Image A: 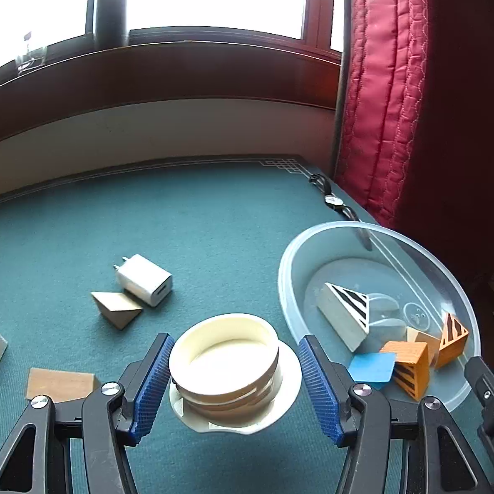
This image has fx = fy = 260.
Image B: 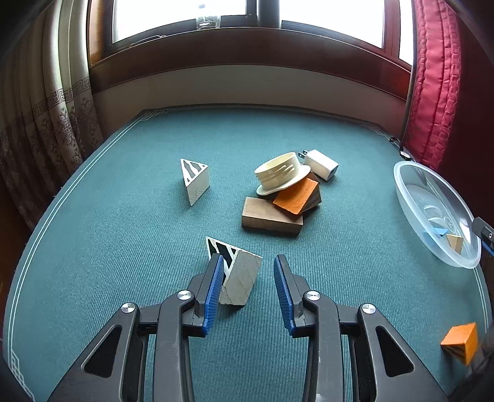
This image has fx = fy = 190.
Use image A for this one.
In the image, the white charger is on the left.
